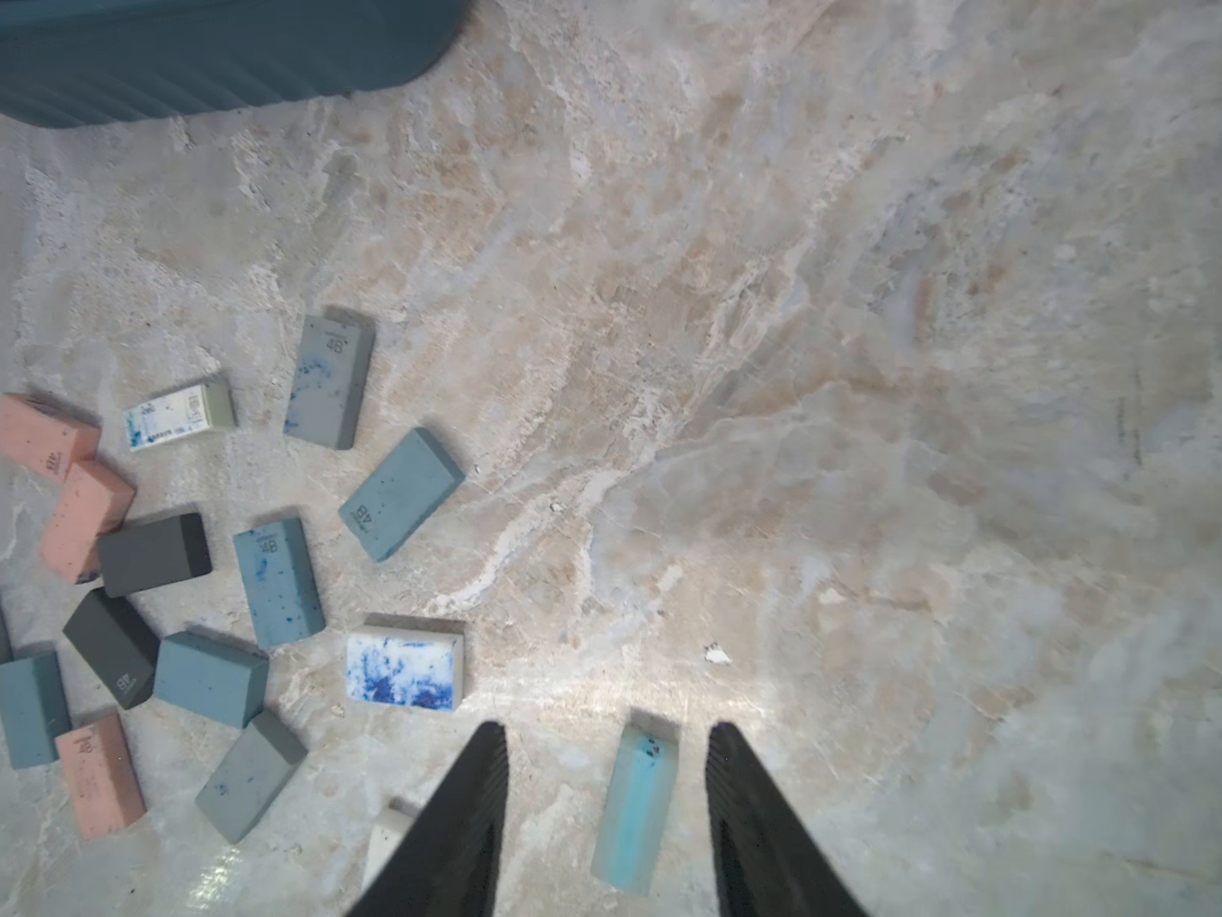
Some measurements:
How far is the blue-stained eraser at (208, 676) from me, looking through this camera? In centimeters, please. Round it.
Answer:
21cm.
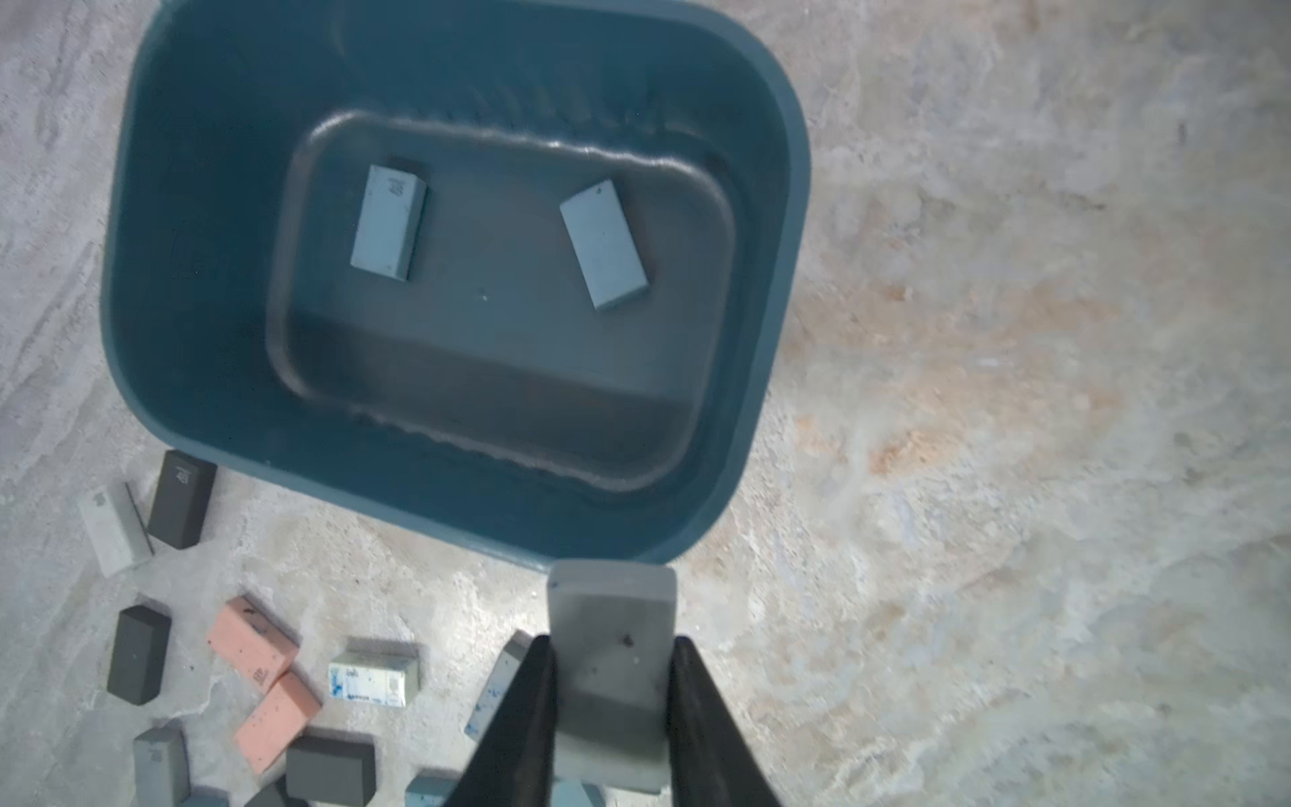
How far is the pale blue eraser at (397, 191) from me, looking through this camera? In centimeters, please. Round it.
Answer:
20cm.
